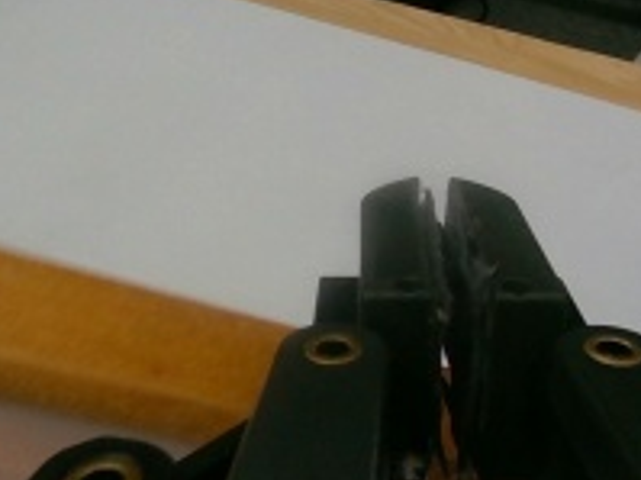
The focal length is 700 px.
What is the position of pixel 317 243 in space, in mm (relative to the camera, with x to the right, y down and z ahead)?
(-1, 1, 328)

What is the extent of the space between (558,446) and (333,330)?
0.03m

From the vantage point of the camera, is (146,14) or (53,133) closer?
(53,133)

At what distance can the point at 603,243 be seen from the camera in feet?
1.03

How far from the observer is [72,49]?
483mm

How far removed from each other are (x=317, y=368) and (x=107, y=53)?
17.89 inches

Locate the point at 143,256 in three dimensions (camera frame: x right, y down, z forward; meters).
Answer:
(-0.081, 0.007, 0.329)

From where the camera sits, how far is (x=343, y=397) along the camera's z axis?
0.07m

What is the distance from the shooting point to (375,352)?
2.82 inches

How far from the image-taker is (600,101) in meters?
0.40

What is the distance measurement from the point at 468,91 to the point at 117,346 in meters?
0.36

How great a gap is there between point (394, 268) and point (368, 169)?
28.6cm

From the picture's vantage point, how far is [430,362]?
0.08m

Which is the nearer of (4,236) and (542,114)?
(4,236)

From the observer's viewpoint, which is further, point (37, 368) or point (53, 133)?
point (53, 133)

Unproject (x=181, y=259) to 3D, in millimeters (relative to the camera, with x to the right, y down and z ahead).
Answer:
(-63, 9, 327)

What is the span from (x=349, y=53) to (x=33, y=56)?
0.21 m

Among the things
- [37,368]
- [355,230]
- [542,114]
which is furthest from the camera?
[542,114]

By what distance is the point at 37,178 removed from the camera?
37.8cm

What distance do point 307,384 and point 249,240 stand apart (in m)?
0.27

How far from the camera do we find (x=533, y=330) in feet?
0.25

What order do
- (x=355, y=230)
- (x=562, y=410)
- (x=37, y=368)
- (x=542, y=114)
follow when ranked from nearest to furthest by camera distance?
(x=562, y=410) → (x=37, y=368) → (x=355, y=230) → (x=542, y=114)

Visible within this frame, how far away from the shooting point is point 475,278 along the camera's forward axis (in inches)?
3.28
